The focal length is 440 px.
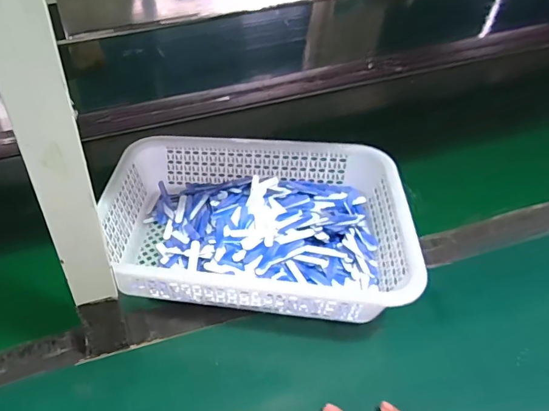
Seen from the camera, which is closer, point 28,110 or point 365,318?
point 28,110

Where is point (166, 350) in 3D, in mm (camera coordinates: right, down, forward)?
(-119, 158, 460)

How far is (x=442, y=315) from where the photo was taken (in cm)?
53.8

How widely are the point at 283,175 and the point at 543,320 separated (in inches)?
13.32

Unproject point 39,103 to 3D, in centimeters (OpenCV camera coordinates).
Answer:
(-14.8, -6.5, 25.4)

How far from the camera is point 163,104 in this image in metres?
0.822

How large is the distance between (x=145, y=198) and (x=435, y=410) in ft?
1.420

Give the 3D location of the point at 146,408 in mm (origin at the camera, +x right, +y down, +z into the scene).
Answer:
(-129, 204, 418)

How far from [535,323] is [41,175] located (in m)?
0.535

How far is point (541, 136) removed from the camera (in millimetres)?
896

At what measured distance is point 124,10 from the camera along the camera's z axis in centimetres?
206.7

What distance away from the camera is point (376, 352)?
0.509 meters

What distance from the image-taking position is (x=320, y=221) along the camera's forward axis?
59.6cm

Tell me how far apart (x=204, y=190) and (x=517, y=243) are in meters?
0.403

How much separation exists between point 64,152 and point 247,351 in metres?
0.292

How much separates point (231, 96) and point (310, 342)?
0.546 meters

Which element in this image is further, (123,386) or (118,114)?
(118,114)

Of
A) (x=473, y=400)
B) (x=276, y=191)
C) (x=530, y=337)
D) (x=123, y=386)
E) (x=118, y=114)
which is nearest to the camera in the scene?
(x=123, y=386)

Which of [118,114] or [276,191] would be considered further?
[118,114]

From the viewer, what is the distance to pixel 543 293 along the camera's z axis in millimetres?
584

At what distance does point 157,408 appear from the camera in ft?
1.377

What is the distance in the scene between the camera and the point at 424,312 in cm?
53.5

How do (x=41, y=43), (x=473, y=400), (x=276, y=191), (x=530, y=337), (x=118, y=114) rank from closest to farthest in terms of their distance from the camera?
(x=41, y=43), (x=473, y=400), (x=530, y=337), (x=276, y=191), (x=118, y=114)
